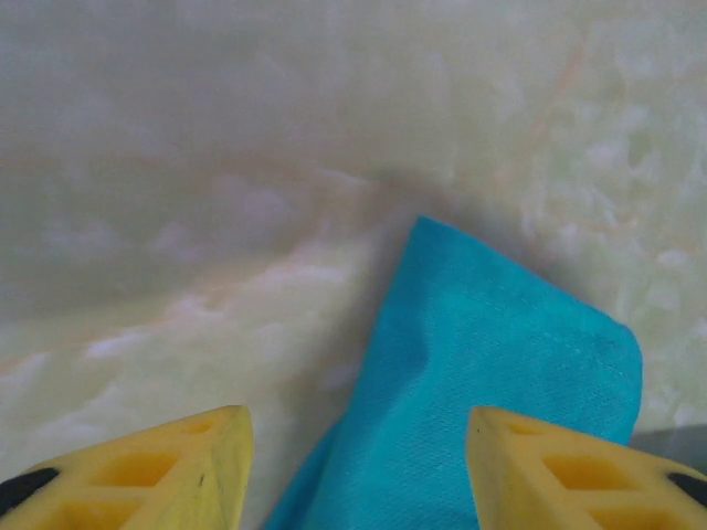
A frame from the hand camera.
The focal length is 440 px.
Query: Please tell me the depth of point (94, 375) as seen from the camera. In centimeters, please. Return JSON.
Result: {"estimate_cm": 12.2}
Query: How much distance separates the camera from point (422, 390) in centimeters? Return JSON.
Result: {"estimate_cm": 13.3}
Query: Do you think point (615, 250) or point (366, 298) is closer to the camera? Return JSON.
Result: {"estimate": "point (366, 298)"}
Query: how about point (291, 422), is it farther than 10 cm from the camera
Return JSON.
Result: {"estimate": true}
